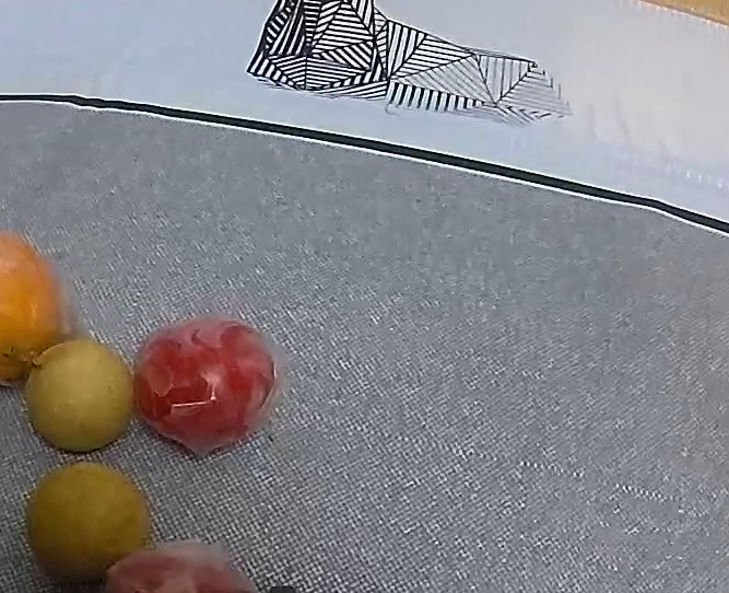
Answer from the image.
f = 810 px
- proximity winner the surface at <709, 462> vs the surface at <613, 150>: The surface at <709, 462>.
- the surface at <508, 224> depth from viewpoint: 10.2 inches.
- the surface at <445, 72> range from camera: 12.7 inches.
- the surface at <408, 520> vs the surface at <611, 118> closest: The surface at <408, 520>.
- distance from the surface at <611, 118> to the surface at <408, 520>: 7.8 inches.
